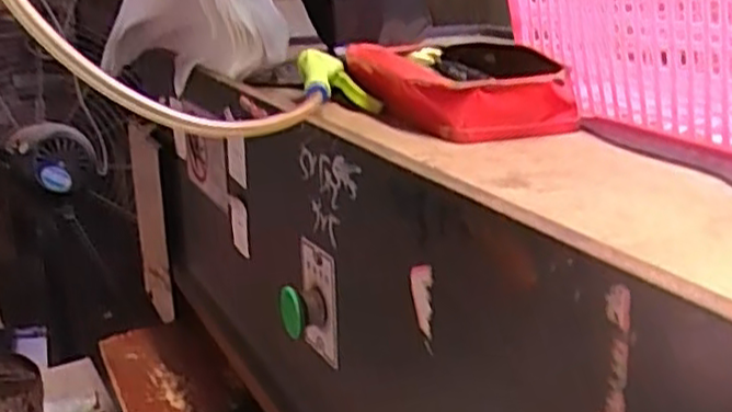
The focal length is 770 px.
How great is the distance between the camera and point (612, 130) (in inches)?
24.35

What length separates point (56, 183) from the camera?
4.572 feet

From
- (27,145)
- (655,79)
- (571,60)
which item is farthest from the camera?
(27,145)

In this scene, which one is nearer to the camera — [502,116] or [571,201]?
[571,201]

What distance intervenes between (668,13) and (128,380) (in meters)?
0.692

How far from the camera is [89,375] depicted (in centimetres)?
123.7

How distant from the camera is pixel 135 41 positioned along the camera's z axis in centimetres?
102.4

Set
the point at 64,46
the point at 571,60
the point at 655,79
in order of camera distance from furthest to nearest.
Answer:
the point at 571,60
the point at 655,79
the point at 64,46

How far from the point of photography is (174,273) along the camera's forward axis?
99.3 centimetres

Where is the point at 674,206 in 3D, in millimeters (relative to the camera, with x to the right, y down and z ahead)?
(176, 0, 442)

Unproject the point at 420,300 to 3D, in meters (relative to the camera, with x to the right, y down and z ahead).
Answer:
(0.033, 0.057, 0.467)

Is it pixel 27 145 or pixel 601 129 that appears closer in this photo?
pixel 601 129

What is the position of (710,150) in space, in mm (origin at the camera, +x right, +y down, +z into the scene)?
(241, -39, 541)

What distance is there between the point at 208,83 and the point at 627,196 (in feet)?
1.620

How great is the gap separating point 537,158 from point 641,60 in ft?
0.383

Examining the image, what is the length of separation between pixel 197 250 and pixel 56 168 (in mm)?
568

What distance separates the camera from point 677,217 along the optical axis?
16.66 inches

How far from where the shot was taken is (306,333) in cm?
62.7

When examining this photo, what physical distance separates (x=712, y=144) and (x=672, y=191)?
0.336 ft

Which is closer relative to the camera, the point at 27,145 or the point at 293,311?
the point at 293,311

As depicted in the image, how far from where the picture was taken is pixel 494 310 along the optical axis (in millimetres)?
395

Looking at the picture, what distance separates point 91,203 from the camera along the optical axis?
1.445 m

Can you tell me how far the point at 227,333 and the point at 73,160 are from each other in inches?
27.60
